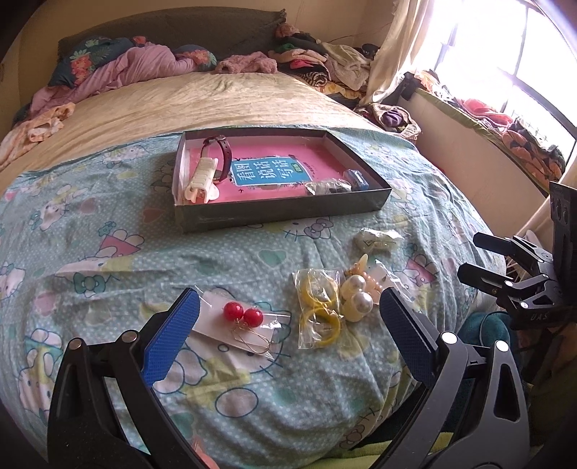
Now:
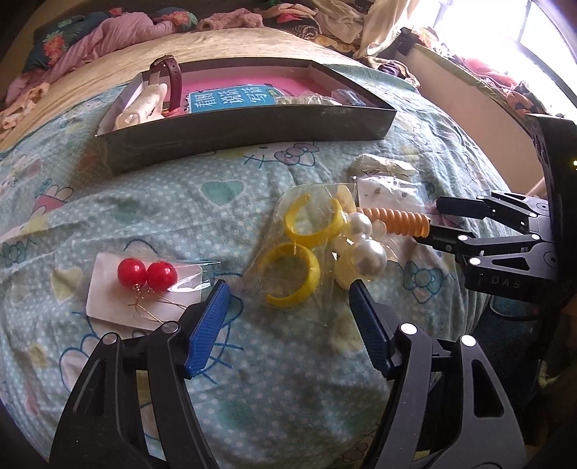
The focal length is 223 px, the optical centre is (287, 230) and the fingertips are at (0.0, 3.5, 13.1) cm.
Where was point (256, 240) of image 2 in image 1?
[295, 290]
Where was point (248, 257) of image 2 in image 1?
[291, 300]
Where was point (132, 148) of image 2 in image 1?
[204, 218]
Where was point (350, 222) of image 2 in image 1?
[353, 281]
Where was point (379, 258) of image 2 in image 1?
[368, 303]
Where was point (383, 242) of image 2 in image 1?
[371, 293]
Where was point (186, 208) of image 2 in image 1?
[250, 268]
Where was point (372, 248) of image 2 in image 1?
[364, 297]
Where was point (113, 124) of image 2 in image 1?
[184, 194]
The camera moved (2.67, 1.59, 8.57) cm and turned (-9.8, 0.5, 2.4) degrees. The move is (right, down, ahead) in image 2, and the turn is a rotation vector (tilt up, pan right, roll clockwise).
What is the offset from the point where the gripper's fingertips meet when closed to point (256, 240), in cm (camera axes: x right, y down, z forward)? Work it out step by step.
In image 1: (295, 290)
Lens distortion: small
Corrected for the turn = (295, 290) rotated by (9.8, -0.5, -2.4) degrees = (294, 250)
Parallax in x = 294 - 256 = 38 px
Pixels from centre = 294 - 287 = 7 px
Depth = (focal length · move right - pixels from centre · move ahead) / parallax = (223 · 2.67 - 7 · 8.57) / 38 = (595.41 - 59.99) / 38 = 535.42 / 38 = 14.1 cm
Right of the camera = (x - centre x) · depth / focal length = (256 - 287) · 14.1 / 223 = -2.0 cm
Down from the camera = (y - centre y) · depth / focal length = (240 - 230) · 14.1 / 223 = 0.6 cm
From the fingertips = (right, down, depth) - fingertips = (-2.0, 0.6, 14.1) - (0.0, 3.5, 13.1) = (-2.0, -2.9, 1.0) cm
Between the fingers? no
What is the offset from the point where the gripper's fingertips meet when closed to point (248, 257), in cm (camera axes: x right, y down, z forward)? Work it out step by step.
In image 1: (291, 300)
Lens distortion: small
Corrected for the turn = (291, 300) rotated by (9.8, -0.5, -2.4) degrees = (291, 260)
Parallax in x = 291 - 248 = 43 px
Pixels from centre = 291 - 287 = 4 px
Depth = (focal length · move right - pixels from centre · move ahead) / parallax = (223 · 2.67 - 4 · 8.57) / 43 = (595.41 - 34.28) / 43 = 561.13 / 43 = 13.0 cm
Right of the camera = (x - centre x) · depth / focal length = (248 - 287) · 13.0 / 223 = -2.3 cm
Down from the camera = (y - centre y) · depth / focal length = (257 - 230) · 13.0 / 223 = 1.6 cm
From the fingertips = (right, down, depth) - fingertips = (-2.3, 1.6, 13.0) - (0.0, 3.5, 13.1) = (-2.3, -1.9, -0.1) cm
Between the fingers? no
